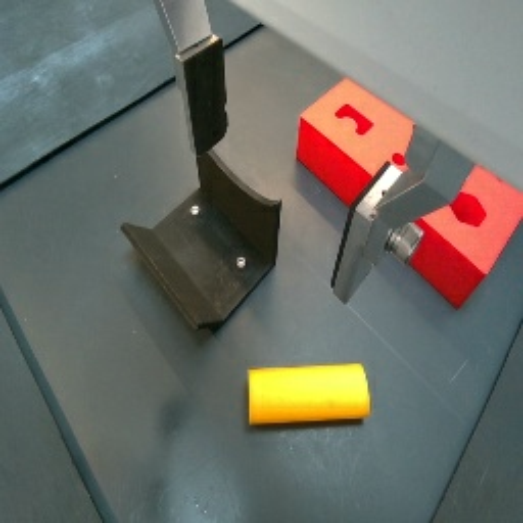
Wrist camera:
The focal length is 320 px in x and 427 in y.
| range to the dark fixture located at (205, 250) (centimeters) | 34.2 |
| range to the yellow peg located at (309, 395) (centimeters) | 26.1 |
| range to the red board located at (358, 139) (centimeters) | 35.8 |
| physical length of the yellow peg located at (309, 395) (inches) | 3.9 |
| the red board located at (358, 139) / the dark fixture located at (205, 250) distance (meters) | 0.195 |
